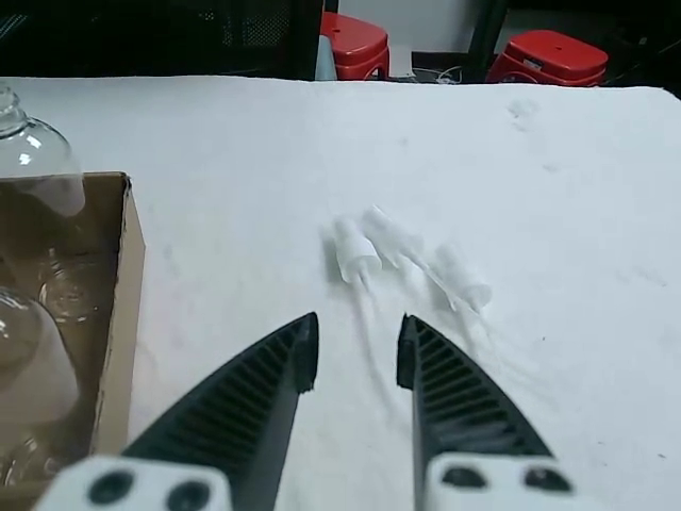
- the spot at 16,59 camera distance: 54.3 centimetres.
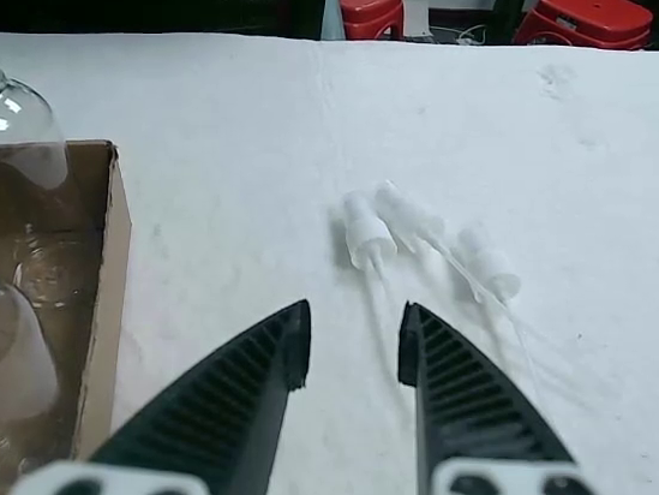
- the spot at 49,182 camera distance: 24.0 centimetres.
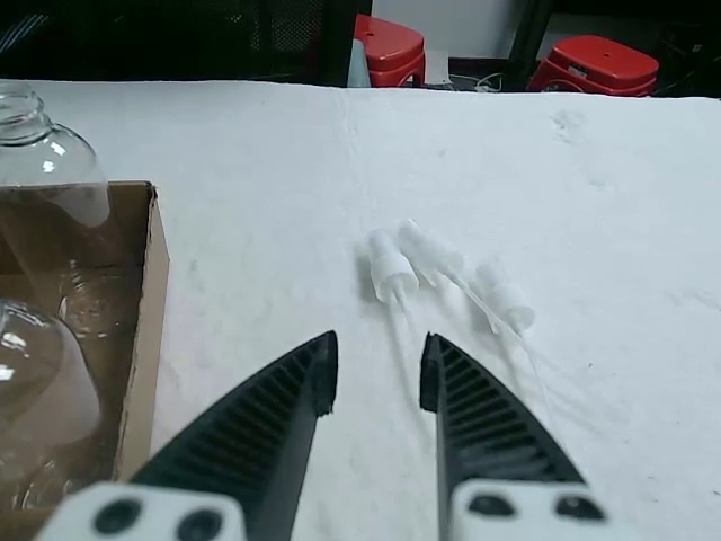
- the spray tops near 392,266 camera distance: 31.0 centimetres.
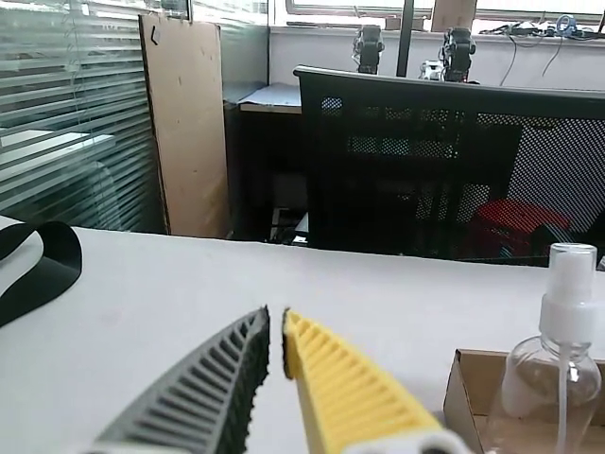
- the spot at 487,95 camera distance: 58.6 centimetres.
